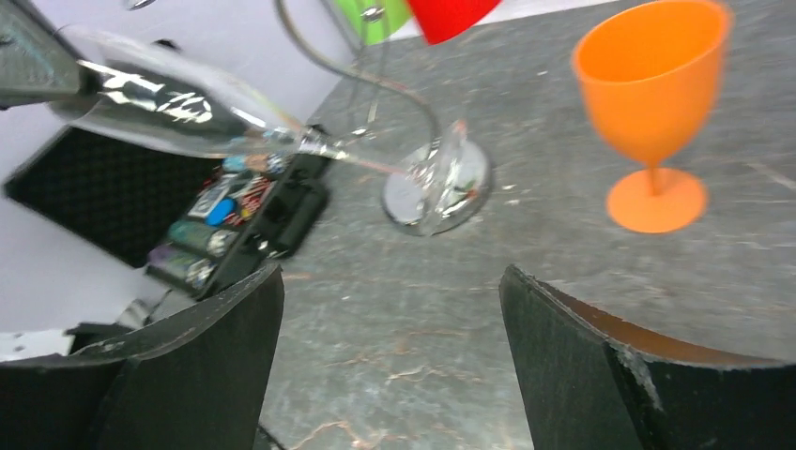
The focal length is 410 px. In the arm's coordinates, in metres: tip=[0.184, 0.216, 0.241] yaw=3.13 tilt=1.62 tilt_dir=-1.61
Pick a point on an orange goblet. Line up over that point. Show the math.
Orange goblet: at (648, 58)
Spot straight below the gripper: (542, 432)
Error right in the image ≈ 0.157 m
Error up in the image ≈ 0.201 m
Image right, in the arm's axes = (cos(yaw), sin(yaw)) = (cos(3.13), sin(3.13)) = (-1.000, 0.012)
Image up, in the arm's axes = (-sin(yaw), cos(yaw)) = (-0.012, -1.000)
Move = error right · image right + error up · image up = 0.157 · (-1.000, 0.012) + 0.201 · (-0.012, -1.000) = (-0.159, -0.199) m
Goal = tip + move = (0.184, 0.216) + (-0.159, -0.199) = (0.025, 0.017) m
Length of the move = √((-0.159)² + (-0.199)²) = 0.255 m
Lined up to begin with (within 0.02 m)? 0.255 ≥ 0.02, so no
